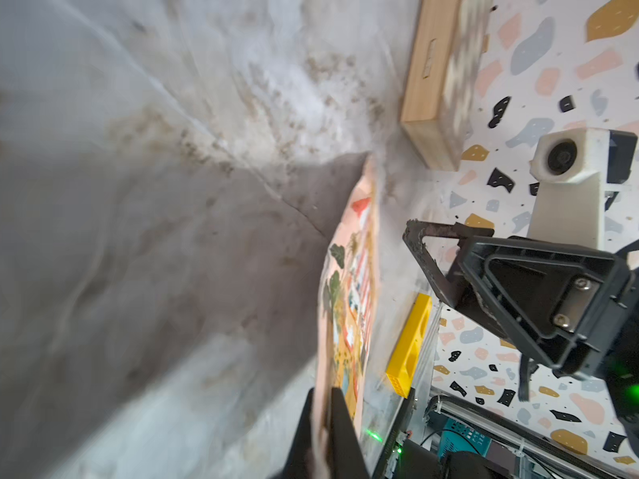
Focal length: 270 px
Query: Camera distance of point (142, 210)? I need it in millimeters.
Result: Approximately 66 mm.
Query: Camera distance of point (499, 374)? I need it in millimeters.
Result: Approximately 563 mm.
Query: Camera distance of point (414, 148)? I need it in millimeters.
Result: Approximately 219 mm.
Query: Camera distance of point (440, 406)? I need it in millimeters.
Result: Approximately 636 mm.
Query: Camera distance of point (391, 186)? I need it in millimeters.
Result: Approximately 194 mm.
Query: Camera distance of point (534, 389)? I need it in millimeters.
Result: Approximately 533 mm.
